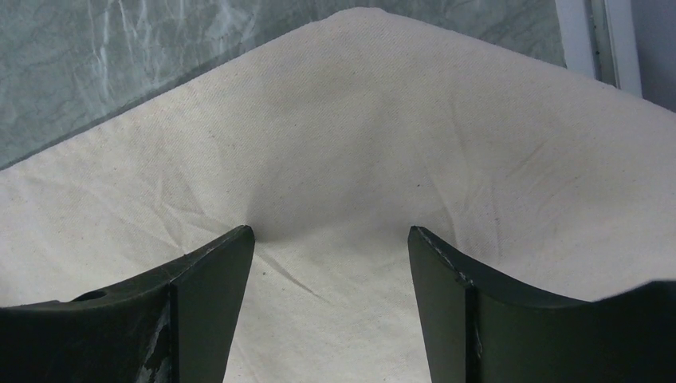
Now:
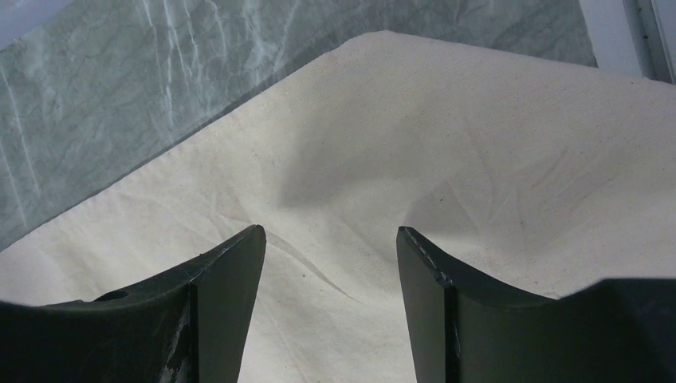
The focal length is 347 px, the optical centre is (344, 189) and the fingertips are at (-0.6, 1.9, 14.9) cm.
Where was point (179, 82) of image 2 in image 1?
[119, 44]
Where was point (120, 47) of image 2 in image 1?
out of view
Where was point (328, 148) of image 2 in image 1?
[301, 131]
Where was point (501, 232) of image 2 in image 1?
[477, 228]
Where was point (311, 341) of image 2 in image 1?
[269, 345]
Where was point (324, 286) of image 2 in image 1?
[287, 284]
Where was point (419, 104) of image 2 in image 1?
[409, 88]
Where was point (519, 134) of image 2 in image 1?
[500, 127]
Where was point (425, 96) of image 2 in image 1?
[413, 81]
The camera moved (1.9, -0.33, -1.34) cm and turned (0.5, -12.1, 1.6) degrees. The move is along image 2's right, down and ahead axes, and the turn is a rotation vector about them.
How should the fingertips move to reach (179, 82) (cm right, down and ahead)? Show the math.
In image 1: (119, 44)
Lens distortion: small
Corrected for the turn = (119, 44) rotated by (-0.5, 12.1, -1.6) degrees = (209, 67)
Shift in x = 209 − 179 = 30 px
Pixels from centre = 209 − 344 = -135 px
Depth = (focal length × move right − pixels from centre × move ahead) ÷ shift = (347 × 1.9 − (-135) × (-1.34)) ÷ 30 = (659.3 − 180.9) ÷ 30 = 478.4 ÷ 30 = 15.9 cm
Right of the camera = (x − centre x) × depth ÷ focal length = (179 − 344) × 15.9 ÷ 347 = -7.6 cm
Down from the camera = (y − centre y) × depth ÷ focal length = (82 − 189) × 15.9 ÷ 347 = -4.9 cm
From the fingertips = (right, down, depth) − fingertips = (-7.6, -4.9, 15.9) − (-0.6, 1.9, 14.9) = (-7.0, -6.8, 1.0) cm
Between the fingers? no
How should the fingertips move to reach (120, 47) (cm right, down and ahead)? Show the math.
In image 1: out of view, so can't triangulate
Estimated depth ≈ 16.8 cm
Right of the camera ≈ -11.0 cm
Down from the camera ≈ -7.0 cm
From the fingertips = (right, down, depth) − fingertips = (-11.0, -7.0, 16.8) − (-0.6, 1.9, 14.9) = (-10.4, -8.9, 1.9) cm
Between the fingers? no
